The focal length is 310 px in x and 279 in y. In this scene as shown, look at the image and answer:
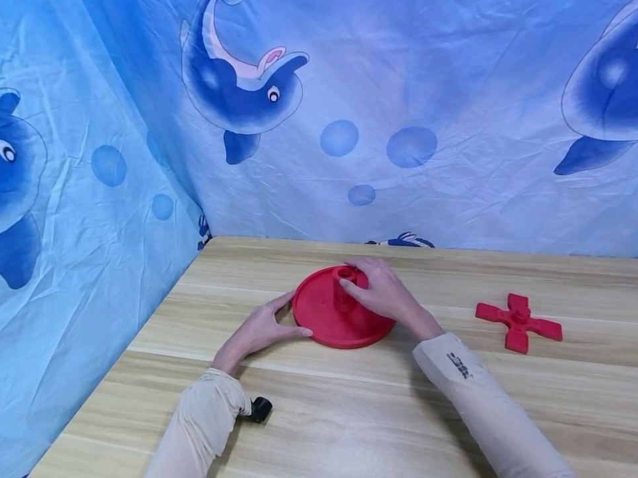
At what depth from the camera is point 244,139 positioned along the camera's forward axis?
608 millimetres

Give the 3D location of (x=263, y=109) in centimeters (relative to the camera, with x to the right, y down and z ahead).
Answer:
(-10.1, -26.2, 56.1)

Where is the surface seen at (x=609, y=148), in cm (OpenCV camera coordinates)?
(47.9, -16.5, 50.7)

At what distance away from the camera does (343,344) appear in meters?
0.52

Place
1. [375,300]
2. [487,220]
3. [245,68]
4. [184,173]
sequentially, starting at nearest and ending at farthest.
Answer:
[375,300] → [245,68] → [487,220] → [184,173]

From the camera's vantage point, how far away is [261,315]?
1.693 feet

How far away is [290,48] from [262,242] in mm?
464

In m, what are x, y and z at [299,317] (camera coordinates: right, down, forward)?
(-0.036, 0.162, 0.575)

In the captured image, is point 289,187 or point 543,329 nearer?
point 543,329

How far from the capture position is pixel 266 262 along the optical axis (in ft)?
2.38

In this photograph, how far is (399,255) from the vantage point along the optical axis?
71.8cm

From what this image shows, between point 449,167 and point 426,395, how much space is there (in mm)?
436

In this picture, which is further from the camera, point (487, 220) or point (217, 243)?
point (217, 243)

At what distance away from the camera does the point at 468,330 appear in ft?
1.75

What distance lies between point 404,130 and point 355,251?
313 mm

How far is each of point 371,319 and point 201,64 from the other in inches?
22.68

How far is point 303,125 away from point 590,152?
494mm

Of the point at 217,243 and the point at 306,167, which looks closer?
the point at 306,167

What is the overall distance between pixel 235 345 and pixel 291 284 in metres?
0.22

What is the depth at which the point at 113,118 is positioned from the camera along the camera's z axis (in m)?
0.52

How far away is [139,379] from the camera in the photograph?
50.1 centimetres

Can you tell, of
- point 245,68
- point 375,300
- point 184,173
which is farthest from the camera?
point 184,173

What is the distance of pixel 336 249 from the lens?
0.74 metres
